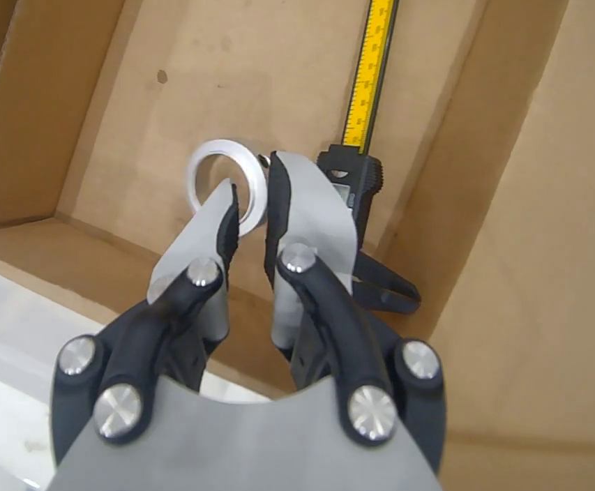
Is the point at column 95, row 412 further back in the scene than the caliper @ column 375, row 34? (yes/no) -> No
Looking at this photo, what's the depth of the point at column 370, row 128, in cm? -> Its depth is about 16.9 cm.
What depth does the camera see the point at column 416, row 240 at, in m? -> Estimated at 0.177 m.
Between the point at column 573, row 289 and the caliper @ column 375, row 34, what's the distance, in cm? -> It's about 14.8 cm.
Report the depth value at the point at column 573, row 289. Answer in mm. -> Roughly 156 mm from the viewpoint.
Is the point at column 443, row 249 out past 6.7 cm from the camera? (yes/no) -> Yes
